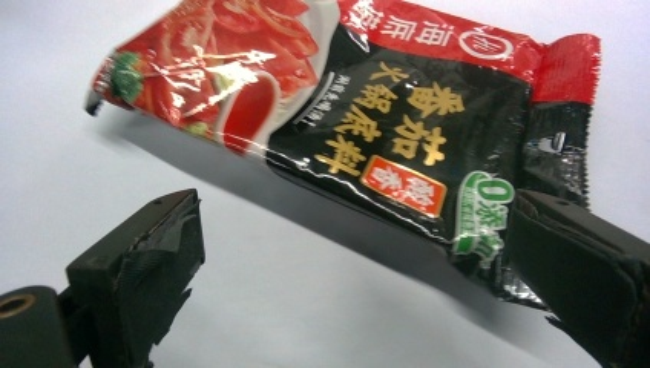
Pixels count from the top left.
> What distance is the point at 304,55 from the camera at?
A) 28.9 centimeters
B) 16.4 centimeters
B
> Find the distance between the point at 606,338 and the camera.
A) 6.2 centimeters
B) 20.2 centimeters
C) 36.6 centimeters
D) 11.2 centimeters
A
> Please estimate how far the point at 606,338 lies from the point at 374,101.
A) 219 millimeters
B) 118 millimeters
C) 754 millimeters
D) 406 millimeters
B
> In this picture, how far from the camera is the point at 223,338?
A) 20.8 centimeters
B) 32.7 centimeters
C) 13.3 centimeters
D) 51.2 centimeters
C
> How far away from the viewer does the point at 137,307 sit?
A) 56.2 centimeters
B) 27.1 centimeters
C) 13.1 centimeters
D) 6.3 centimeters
D
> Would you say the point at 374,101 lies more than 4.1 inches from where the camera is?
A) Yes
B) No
A
